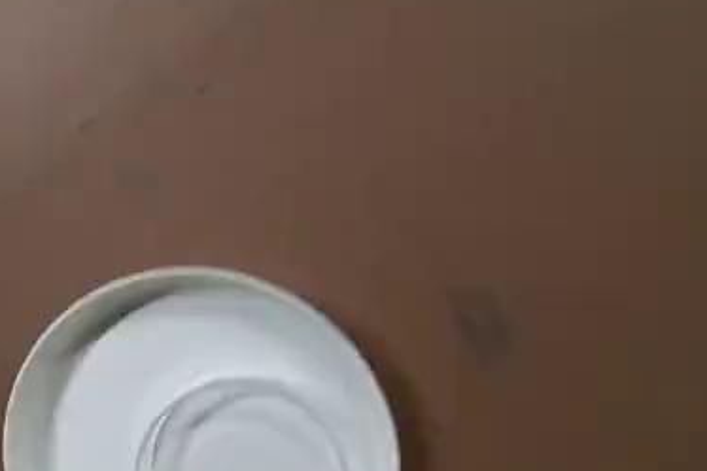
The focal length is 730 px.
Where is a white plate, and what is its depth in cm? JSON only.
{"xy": [203, 449], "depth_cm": 34.9}
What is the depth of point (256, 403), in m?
0.34
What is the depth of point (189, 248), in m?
0.33
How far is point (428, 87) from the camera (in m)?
0.31
